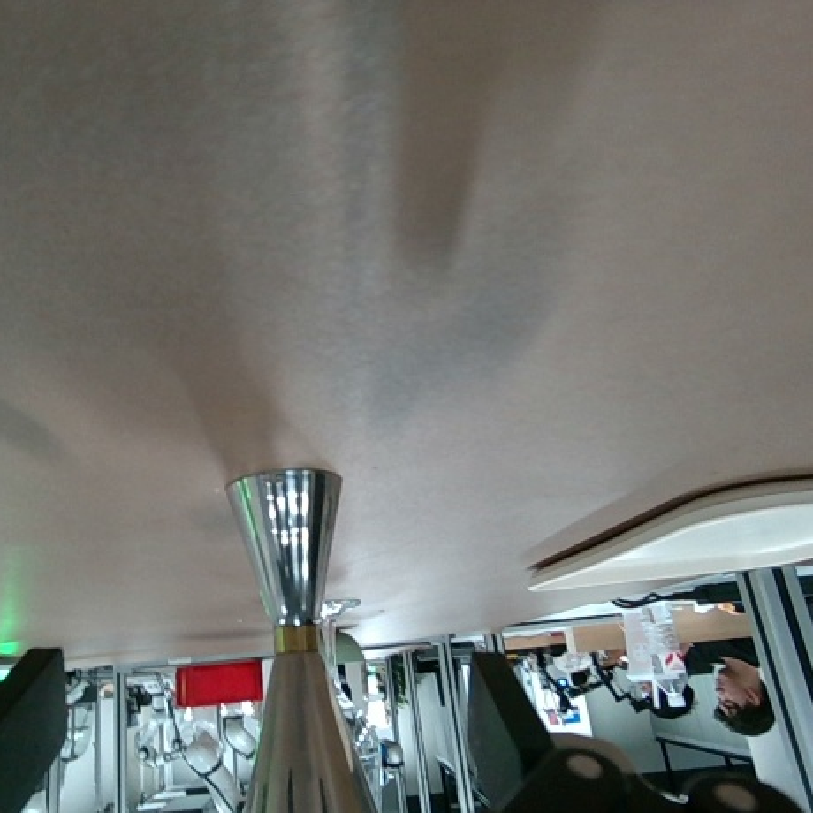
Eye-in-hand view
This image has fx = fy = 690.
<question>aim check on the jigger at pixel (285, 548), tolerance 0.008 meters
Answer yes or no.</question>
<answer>no</answer>
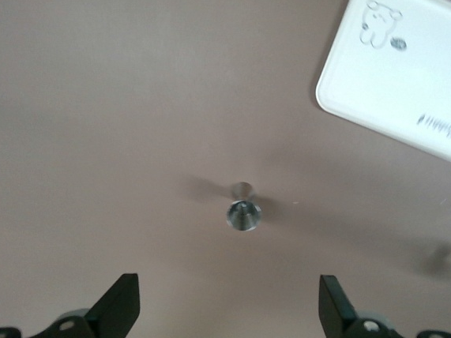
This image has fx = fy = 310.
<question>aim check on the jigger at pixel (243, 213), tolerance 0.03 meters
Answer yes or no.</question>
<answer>yes</answer>
